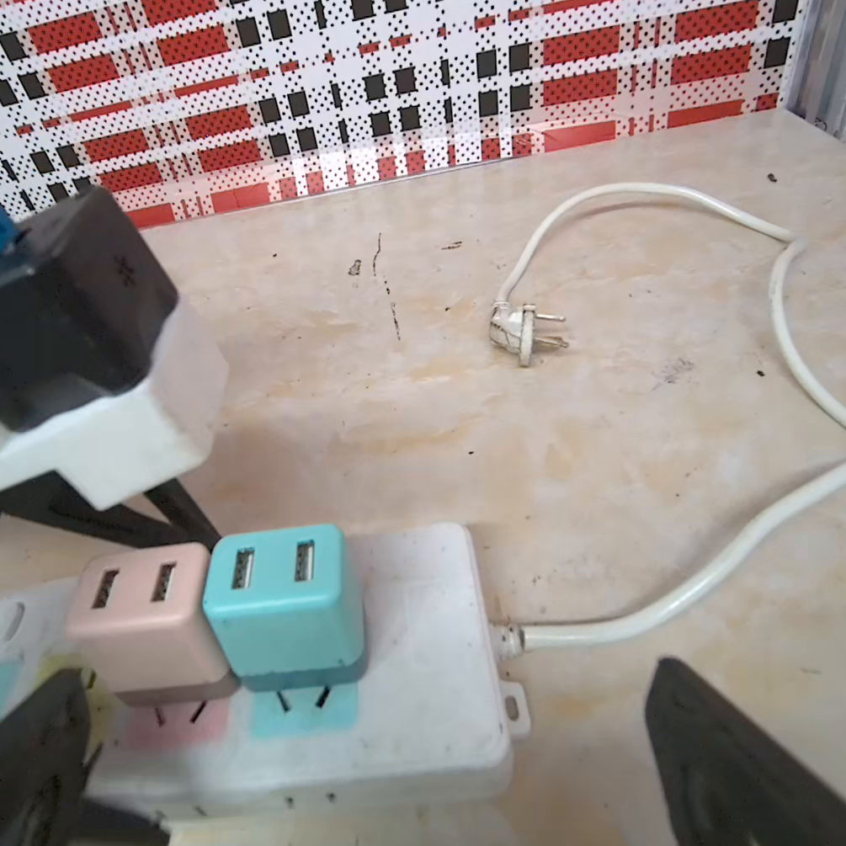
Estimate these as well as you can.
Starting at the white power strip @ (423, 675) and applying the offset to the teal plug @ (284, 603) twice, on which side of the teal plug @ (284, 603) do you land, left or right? Left
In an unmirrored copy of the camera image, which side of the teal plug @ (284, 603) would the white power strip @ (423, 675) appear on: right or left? Right
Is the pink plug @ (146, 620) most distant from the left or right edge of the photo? Right
